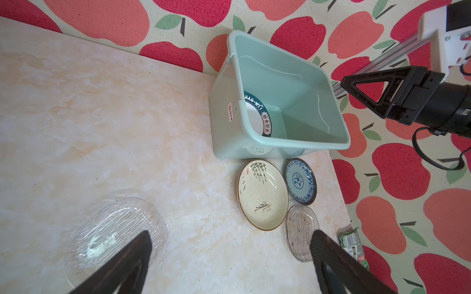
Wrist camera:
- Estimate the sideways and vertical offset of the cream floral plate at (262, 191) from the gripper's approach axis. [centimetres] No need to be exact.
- 9 cm right / 25 cm down.
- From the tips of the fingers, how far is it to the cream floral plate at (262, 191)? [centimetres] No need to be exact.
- Around 41 cm.
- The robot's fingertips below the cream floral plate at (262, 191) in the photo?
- Yes.
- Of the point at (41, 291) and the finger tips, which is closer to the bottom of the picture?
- The point at (41, 291).
